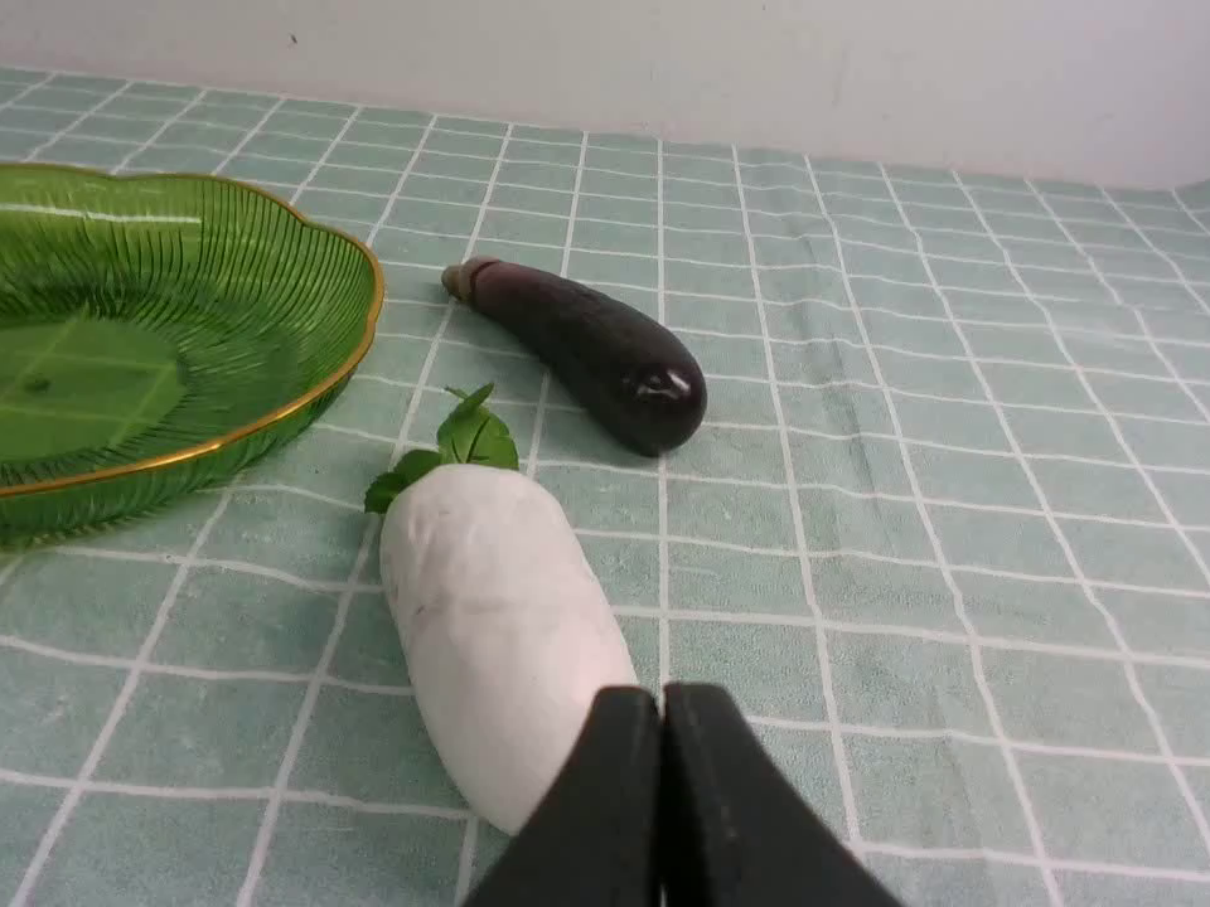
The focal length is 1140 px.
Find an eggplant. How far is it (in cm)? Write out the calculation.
Pixel: (586, 348)
Edge pixels: (551, 372), (615, 300)
Size in pixels = √((615 - 551)² + (372 - 300)²) = 96 px
Actual size ≈ 3.8 cm
Distance = focal length · actual size / size in pixels = 1140 · 3.8 / 96 = 45.1 cm
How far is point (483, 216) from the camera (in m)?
0.604
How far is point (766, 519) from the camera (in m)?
0.399
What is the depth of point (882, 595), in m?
0.369
